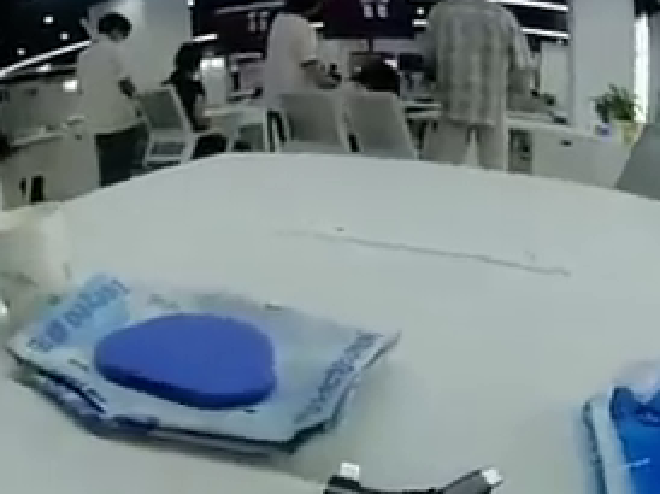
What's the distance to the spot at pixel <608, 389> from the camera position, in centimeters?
25.5

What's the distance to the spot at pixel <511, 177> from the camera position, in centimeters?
92.4

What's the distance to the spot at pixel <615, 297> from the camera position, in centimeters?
38.4

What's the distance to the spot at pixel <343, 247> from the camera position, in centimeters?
48.4

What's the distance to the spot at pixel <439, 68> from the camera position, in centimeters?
263.5

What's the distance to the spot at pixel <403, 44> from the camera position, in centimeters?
310.7

